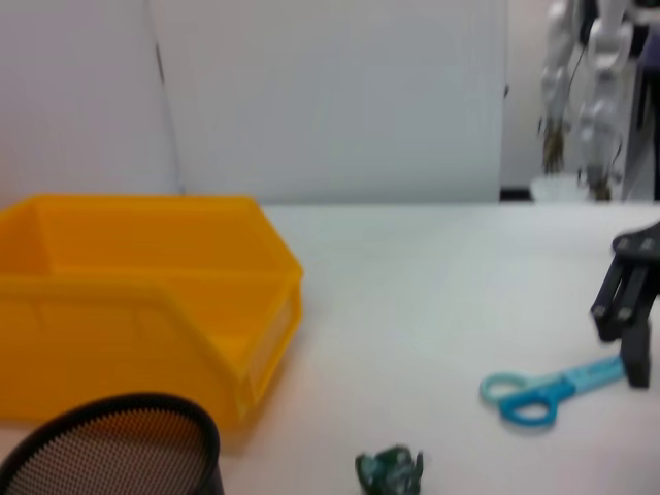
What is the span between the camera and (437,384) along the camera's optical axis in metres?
0.429

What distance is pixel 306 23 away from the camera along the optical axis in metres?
0.714

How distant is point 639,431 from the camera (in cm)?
37.2

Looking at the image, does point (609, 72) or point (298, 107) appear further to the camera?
point (609, 72)

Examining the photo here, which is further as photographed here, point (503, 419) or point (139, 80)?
point (139, 80)

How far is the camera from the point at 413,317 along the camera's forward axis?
512 mm

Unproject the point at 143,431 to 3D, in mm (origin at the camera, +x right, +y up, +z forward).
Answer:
(-78, -80, 277)

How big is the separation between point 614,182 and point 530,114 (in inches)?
26.58

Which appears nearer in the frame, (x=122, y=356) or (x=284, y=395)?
(x=122, y=356)

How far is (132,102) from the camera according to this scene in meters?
0.688

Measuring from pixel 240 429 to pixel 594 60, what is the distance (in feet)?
4.986

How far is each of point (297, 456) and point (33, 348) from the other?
0.173 meters

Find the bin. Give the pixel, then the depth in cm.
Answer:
[133, 300], 34.8 cm

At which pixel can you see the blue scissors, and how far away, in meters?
(553, 390), 0.402 meters

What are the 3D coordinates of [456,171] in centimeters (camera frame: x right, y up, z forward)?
(16.1, 9.5, 76.0)

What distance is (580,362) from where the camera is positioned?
43.9 centimetres

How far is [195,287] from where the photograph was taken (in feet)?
1.587

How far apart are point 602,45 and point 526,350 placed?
137.5 centimetres

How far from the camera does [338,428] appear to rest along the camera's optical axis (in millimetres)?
396
